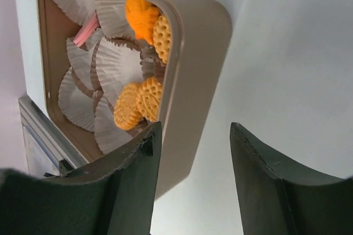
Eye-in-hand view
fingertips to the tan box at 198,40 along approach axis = 4 cm
